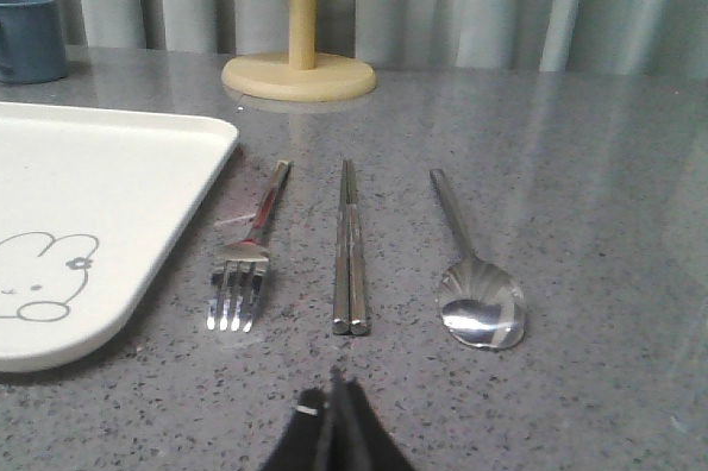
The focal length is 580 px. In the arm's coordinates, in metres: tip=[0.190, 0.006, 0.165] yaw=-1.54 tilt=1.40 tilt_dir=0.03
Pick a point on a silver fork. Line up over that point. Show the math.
Silver fork: pixel (243, 256)
Spot straight below the gripper: below the image
Offset right in the image ≈ -0.040 m
Offset up in the image ≈ 0.143 m
Image right, in the arm's axes = (cos(yaw), sin(yaw)) = (cos(-1.54), sin(-1.54)) = (0.031, -1.000)
Image up, in the arm's axes = (-sin(yaw), cos(yaw)) = (1.000, 0.031)
Move = offset right × image right + offset up × image up = -0.040 × (0.031, -1.000) + 0.143 × (1.000, 0.031) = (0.142, 0.044) m
Goal = tip + move = (0.190, 0.006) + (0.142, 0.044) = (0.332, 0.050) m
Distance to move = √(0.142² + 0.044²) = 0.149 m
Already lined up (within 0.02 m)? 0.149 ≥ 0.02, so no
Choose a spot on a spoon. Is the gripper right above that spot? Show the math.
Spoon: pixel (476, 278)
Spot straight below the gripper: below the image
Offset right in the image ≈ 0.064 m
Offset up in the image ≈ 0.141 m
Image right, in the arm's axes = (cos(yaw), sin(yaw)) = (cos(-1.54), sin(-1.54)) = (0.031, -1.000)
Image up, in the arm's axes = (-sin(yaw), cos(yaw)) = (1.000, 0.031)
Move = offset right × image right + offset up × image up = 0.064 × (0.031, -1.000) + 0.141 × (1.000, 0.031) = (0.143, -0.060) m
Goal = tip + move = (0.190, 0.006) + (0.143, -0.060) = (0.333, -0.054) m
Distance to move = √(0.143² + (-0.060)²) = 0.155 m
Lined up (within 0.02 m)? 0.155 ≥ 0.02, so no
